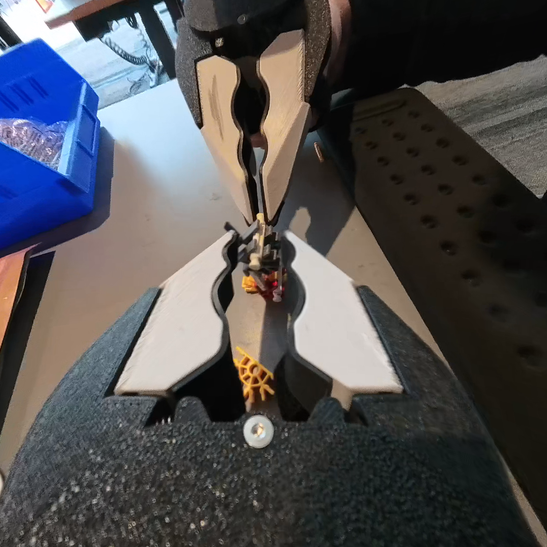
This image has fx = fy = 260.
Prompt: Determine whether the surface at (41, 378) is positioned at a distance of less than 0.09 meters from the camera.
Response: no

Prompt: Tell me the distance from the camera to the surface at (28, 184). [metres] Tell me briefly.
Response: Depth: 0.231 meters.

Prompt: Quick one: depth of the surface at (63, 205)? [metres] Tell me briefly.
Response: It's 0.265 meters away.

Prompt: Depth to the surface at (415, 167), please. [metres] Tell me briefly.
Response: Somewhere near 0.198 meters.

